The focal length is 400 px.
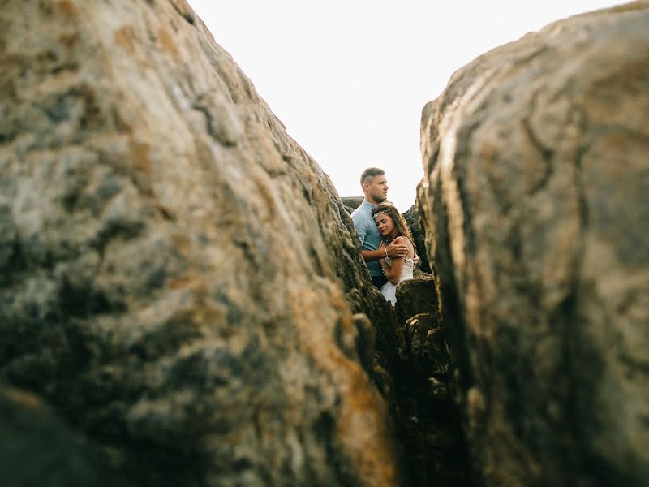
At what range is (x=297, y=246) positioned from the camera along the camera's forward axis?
2.32 m

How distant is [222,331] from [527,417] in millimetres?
1369

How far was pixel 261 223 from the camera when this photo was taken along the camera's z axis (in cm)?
213

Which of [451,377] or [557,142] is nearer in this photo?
[557,142]

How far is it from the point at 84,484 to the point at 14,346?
870 mm

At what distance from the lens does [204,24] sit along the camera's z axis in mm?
3116

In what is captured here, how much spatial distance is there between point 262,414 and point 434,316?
2255 mm

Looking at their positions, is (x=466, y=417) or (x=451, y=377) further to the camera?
(x=451, y=377)

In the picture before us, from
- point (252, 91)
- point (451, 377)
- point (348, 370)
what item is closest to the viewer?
point (348, 370)

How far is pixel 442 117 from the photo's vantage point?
244 cm

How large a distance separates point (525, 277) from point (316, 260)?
1231mm

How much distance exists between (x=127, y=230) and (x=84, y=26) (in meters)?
0.99

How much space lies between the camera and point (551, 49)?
1940 millimetres

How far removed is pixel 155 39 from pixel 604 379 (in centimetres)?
258

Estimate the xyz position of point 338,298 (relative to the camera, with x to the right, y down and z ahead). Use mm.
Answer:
(86, 323, 2330)

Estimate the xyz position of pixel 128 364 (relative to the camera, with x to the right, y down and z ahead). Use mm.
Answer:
(-830, 512, 1707)

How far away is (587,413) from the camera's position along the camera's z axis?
1428mm

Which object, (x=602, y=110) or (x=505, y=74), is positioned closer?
(x=602, y=110)

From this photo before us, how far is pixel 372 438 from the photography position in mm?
1957

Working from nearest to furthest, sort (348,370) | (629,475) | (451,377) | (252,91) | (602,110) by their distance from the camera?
1. (629,475)
2. (602,110)
3. (348,370)
4. (451,377)
5. (252,91)

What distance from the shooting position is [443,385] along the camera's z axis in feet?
9.56

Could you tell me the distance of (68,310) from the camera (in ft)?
5.77

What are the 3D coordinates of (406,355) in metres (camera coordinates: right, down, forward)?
(0.71, 0.97, 3.42)
